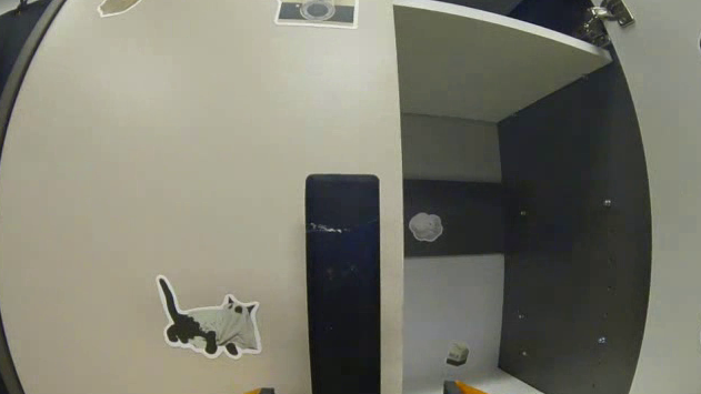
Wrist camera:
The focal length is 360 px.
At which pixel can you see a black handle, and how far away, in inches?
[342, 313], 5.2 in
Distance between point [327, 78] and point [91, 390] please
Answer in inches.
10.0 in
